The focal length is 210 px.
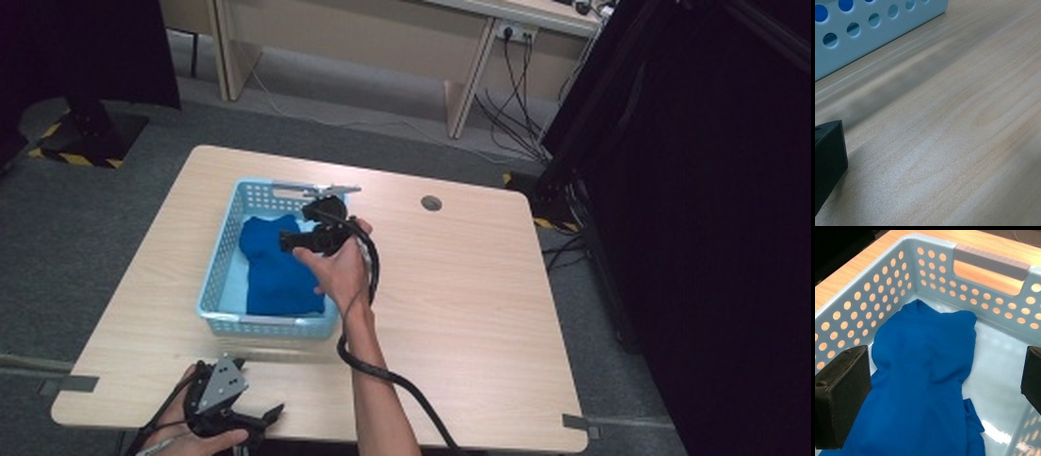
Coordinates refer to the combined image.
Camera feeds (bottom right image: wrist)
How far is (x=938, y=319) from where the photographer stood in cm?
24.5

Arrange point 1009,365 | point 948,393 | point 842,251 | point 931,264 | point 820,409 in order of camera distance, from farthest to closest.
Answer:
point 842,251 → point 931,264 → point 1009,365 → point 948,393 → point 820,409

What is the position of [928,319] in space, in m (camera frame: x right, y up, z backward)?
(0.001, 0.029, -0.248)

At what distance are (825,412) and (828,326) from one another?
0.151m

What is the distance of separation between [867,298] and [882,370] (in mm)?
81

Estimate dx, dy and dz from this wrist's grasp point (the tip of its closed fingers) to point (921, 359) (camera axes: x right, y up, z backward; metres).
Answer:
(-0.015, -0.010, -0.091)

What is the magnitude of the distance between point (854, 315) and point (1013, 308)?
6.82 inches

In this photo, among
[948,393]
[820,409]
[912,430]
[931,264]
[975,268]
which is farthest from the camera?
[975,268]

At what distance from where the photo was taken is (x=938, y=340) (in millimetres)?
221

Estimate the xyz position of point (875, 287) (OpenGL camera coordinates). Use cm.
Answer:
(-5.8, 6.1, -22.7)

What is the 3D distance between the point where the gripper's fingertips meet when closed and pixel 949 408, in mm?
92

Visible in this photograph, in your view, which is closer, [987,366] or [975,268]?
[987,366]

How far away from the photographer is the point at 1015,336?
9.63 inches

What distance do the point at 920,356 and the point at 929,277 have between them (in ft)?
0.379

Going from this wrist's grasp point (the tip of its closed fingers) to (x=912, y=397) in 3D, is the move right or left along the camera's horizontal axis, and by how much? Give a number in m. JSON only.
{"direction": "left", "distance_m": 0.022}

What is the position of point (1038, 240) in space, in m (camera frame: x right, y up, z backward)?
(0.736, 0.680, -1.356)

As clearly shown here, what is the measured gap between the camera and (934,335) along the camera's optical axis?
224 mm

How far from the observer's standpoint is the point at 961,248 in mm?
215

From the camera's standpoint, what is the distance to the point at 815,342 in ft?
0.627

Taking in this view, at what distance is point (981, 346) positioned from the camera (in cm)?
24.3

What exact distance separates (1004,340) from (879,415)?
16.3 centimetres

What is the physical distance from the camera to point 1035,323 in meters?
0.223

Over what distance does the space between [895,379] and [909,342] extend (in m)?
0.046

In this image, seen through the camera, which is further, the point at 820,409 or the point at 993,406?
the point at 993,406

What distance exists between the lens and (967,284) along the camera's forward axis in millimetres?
238

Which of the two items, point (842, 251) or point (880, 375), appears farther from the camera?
point (842, 251)

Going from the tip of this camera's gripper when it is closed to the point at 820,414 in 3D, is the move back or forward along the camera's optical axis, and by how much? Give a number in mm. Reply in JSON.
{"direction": "back", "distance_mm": 48}
